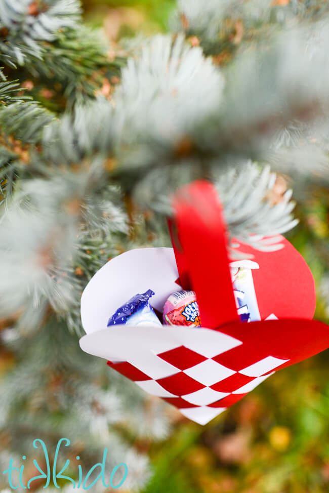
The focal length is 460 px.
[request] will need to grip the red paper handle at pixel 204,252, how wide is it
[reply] 2.8 cm
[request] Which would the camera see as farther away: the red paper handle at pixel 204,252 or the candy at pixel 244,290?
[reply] the candy
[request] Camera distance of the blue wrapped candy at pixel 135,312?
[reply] 30.9 cm
